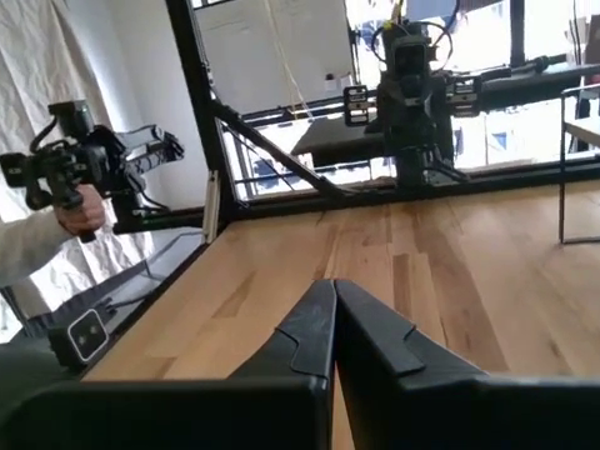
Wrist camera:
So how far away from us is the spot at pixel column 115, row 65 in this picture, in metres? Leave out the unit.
2.895
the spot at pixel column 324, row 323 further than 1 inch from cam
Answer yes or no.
Yes
